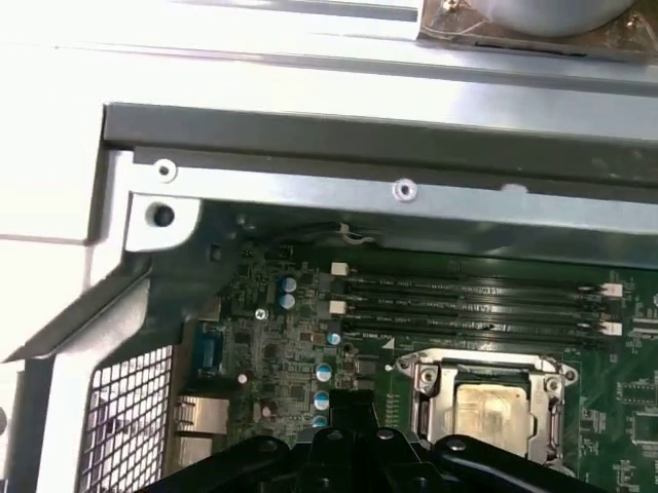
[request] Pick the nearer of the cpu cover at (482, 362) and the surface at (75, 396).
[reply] The surface at (75, 396)
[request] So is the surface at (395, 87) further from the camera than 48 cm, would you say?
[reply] No
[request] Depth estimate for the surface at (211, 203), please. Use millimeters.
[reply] 88 mm
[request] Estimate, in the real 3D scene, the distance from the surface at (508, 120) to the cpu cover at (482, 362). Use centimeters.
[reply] 15.7 cm
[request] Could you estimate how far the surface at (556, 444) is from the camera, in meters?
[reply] 0.218 m
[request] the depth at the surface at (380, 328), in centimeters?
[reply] 22.8 cm
